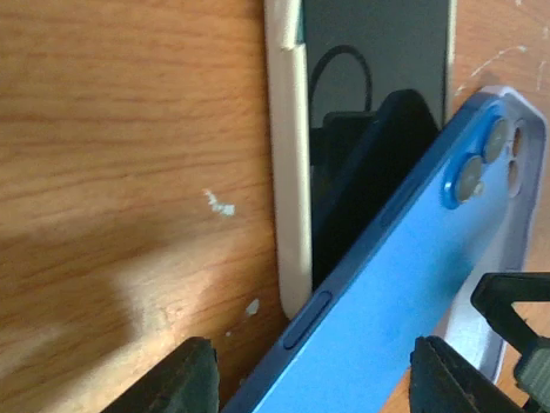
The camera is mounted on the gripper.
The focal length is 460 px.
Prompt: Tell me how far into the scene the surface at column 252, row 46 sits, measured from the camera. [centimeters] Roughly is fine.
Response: 11 centimeters

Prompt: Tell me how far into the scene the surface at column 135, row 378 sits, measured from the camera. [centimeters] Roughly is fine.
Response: 11 centimeters

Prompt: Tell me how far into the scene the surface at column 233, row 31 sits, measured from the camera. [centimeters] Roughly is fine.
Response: 11 centimeters

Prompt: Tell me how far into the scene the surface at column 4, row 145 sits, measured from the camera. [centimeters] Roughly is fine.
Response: 8 centimeters

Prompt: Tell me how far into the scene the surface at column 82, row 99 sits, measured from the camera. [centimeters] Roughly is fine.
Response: 9 centimeters

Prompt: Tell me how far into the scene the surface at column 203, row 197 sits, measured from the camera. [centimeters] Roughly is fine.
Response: 11 centimeters

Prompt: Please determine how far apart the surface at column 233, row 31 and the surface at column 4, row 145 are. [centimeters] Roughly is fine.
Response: 5 centimeters

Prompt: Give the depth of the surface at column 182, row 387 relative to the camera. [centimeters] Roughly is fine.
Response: 7 centimeters

